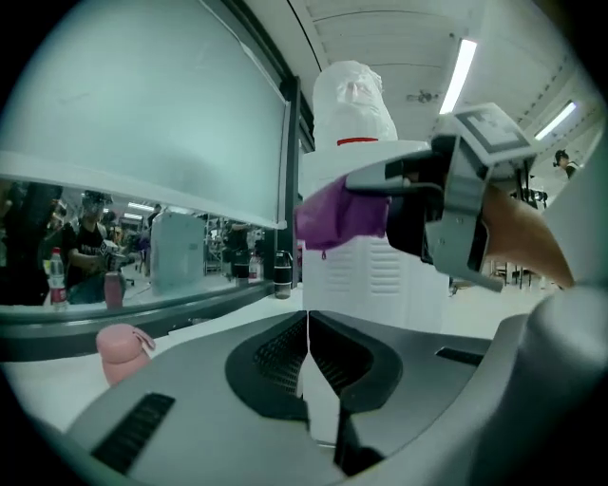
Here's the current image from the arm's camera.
* **more distant of the spot at pixel x=404, y=293 / the spot at pixel x=248, y=256:** the spot at pixel x=248, y=256
* **the spot at pixel x=283, y=361 distance from lens:** 7.4 cm
* **depth difference (the spot at pixel x=221, y=208 farther than the spot at pixel x=350, y=175):** 40.0 cm
* **which farther the spot at pixel x=329, y=135 or the spot at pixel x=348, y=146:** the spot at pixel x=329, y=135
* **distance from the spot at pixel x=350, y=175 to the spot at pixel x=221, y=208:** 57.6 cm
